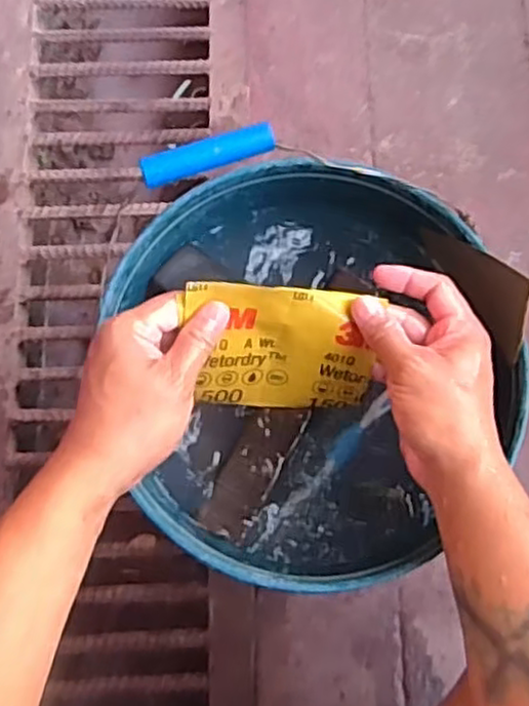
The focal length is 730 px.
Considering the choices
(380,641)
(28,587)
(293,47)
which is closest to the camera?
(28,587)

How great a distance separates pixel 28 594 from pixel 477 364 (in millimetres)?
298

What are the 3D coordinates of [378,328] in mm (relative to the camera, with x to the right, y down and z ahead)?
(76, -16, 482)

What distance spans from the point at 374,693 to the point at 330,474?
0.332 m

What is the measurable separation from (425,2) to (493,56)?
0.116 meters

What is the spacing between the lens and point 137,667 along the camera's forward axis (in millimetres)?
921

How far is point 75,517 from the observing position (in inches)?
16.49

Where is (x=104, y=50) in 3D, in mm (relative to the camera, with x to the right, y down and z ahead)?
(-235, -444, 1072)

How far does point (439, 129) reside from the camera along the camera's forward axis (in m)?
0.905

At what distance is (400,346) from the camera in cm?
47.0

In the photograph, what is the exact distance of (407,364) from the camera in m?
0.464

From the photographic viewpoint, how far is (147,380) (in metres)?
0.444

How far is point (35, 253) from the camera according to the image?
887 millimetres

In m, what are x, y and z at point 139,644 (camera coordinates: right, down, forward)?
(-0.133, 0.312, 0.796)

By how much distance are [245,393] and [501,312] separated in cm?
19.5

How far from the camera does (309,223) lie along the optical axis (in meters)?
0.603

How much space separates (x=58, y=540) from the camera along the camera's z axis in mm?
412

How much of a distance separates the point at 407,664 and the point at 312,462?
1.089 feet

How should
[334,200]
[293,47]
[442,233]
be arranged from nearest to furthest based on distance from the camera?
1. [442,233]
2. [334,200]
3. [293,47]

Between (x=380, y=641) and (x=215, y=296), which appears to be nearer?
(x=215, y=296)

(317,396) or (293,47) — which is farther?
(293,47)

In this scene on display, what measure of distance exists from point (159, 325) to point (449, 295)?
0.197 metres
